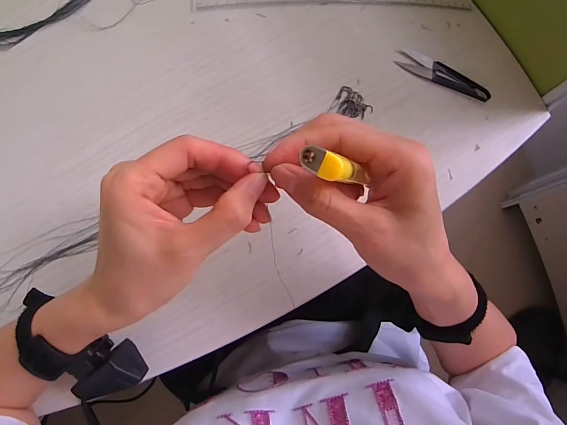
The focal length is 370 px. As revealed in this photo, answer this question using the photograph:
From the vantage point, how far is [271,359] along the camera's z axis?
1.269 ft

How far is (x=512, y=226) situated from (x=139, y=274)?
1294 mm

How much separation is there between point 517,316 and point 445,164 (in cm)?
136.3

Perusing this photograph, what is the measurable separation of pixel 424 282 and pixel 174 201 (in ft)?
0.492

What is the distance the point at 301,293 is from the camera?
0.288 meters

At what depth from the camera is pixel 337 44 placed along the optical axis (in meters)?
0.315

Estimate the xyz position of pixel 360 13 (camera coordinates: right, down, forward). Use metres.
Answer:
(0.082, -0.191, 0.319)

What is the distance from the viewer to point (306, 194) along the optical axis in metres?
0.178

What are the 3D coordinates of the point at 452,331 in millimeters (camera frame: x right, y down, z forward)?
(134, 94, 257)

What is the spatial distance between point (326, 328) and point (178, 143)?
331 mm

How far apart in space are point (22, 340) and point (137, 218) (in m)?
0.137

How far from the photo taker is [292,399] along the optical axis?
25.9 cm

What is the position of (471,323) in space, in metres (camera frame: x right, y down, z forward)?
(0.146, 0.088, 0.249)

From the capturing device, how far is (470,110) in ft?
1.031

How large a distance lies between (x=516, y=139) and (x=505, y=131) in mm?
16

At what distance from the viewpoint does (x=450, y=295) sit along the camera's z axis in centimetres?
20.7

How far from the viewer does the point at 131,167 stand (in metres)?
0.166

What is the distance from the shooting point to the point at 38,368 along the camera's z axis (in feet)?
0.638
